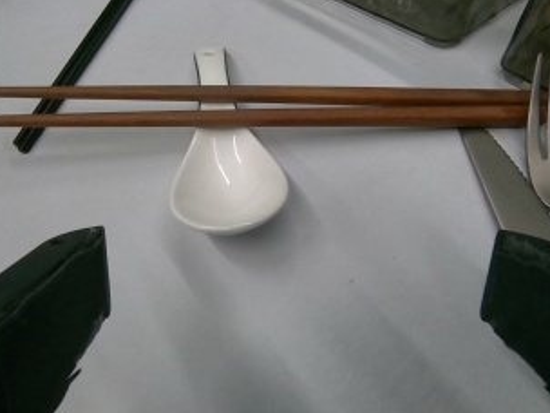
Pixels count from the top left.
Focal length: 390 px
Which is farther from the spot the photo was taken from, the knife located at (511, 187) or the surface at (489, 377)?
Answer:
The knife located at (511, 187)
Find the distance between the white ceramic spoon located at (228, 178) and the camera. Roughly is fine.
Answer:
Roughly 15 cm
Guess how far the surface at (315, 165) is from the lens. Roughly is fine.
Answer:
Roughly 16 cm
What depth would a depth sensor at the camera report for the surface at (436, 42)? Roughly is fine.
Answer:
Roughly 20 cm
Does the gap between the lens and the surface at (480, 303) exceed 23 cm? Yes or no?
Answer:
No
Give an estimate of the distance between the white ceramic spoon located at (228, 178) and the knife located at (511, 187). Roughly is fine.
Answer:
Roughly 10 cm
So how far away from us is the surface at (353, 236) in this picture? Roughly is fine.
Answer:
Roughly 14 cm
